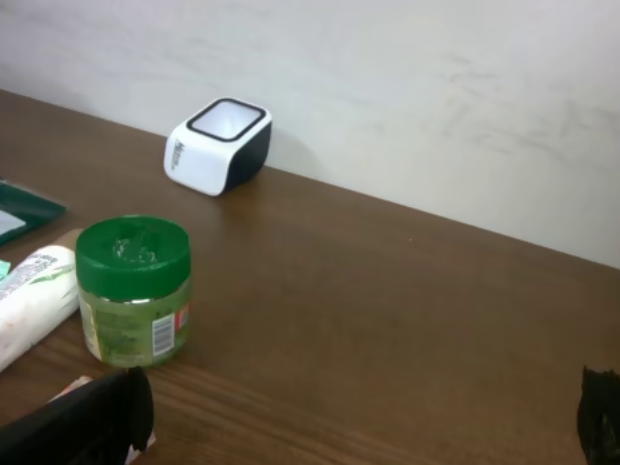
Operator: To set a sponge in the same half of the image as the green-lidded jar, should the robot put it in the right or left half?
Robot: left
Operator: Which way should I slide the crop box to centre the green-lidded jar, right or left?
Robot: left
